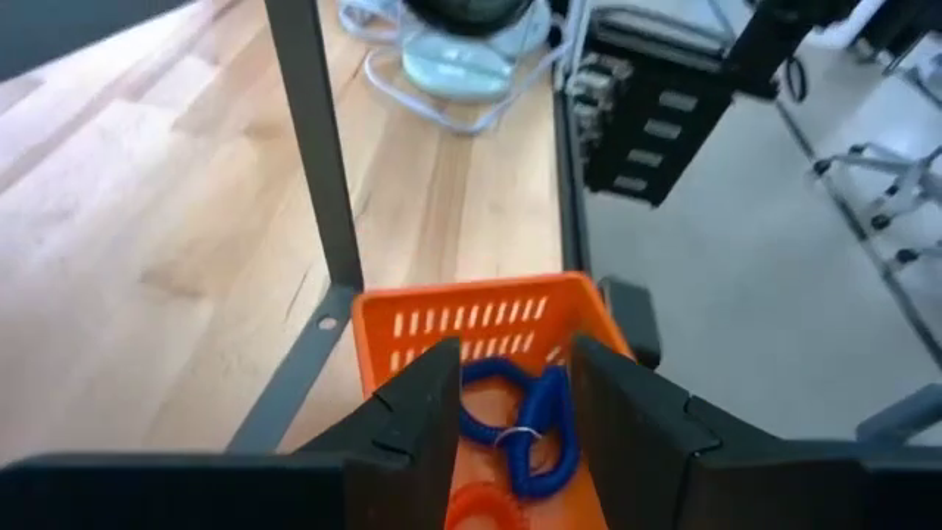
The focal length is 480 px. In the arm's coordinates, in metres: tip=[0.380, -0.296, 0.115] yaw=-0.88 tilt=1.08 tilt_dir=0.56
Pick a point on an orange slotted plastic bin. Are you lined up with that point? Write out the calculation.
Orange slotted plastic bin: pixel (479, 318)
Where the gripper would land, going straight down: (425, 504)
Error right in the image ≈ 0.012 m
Error up in the image ≈ 0.071 m
Image right, in the arm's axes = (cos(yaw), sin(yaw)) = (cos(-0.88), sin(-0.88)) = (0.637, -0.771)
Image up, in the arm's axes = (-sin(yaw), cos(yaw)) = (0.771, 0.637)
Move = error right × image right + error up × image up = 0.012 × (0.637, -0.771) + 0.071 × (0.771, 0.637) = (0.062, 0.036) m
Goal = tip + move = (0.380, -0.296) + (0.062, 0.036) = (0.442, -0.260) m
Distance to move = √(0.062² + 0.036²) = 0.072 m
Lined up (within 0.02 m)? 0.072 ≥ 0.02, so no
